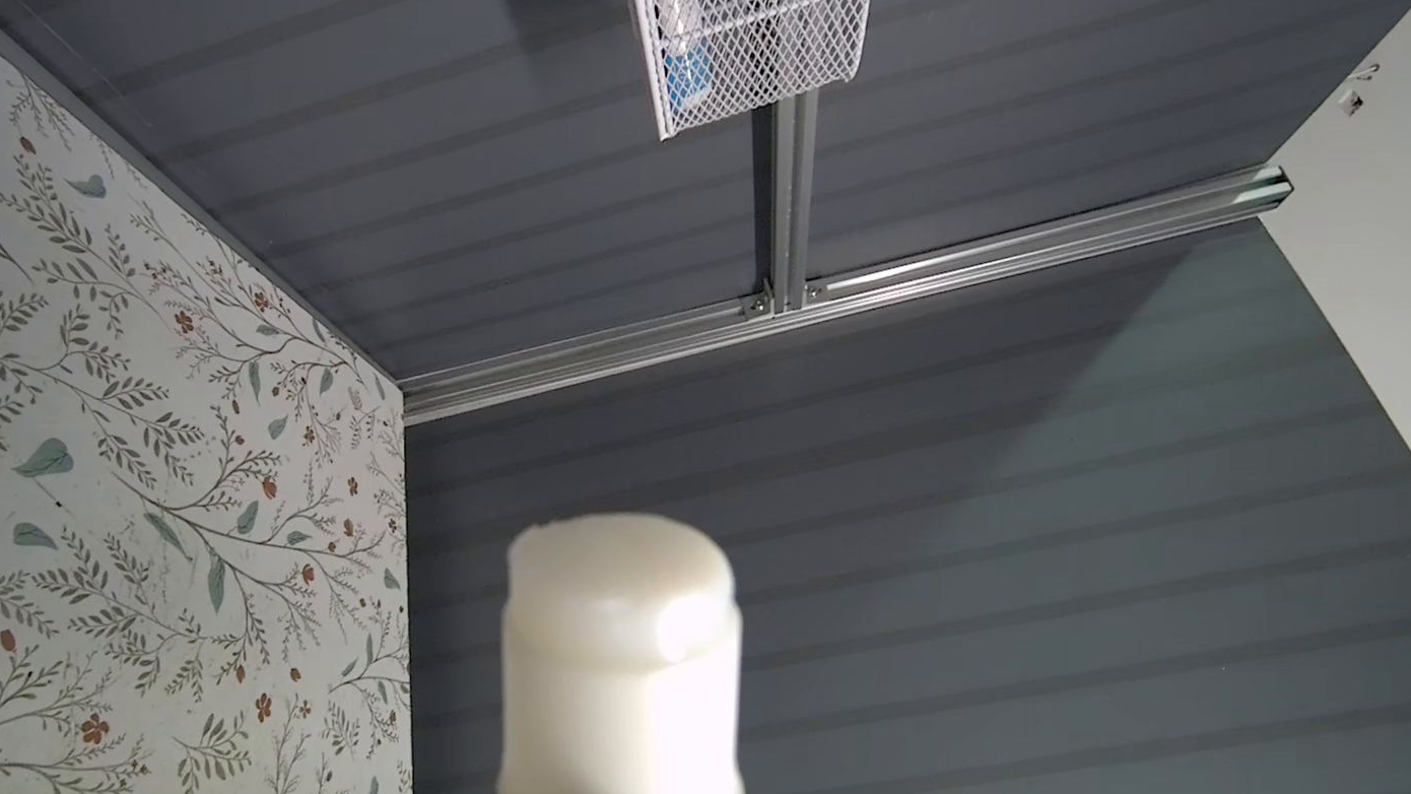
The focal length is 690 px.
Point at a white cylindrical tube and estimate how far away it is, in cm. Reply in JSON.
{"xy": [623, 620], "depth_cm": 6.5}
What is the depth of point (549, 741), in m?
0.068
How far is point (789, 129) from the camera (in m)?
0.524
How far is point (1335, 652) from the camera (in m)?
0.554
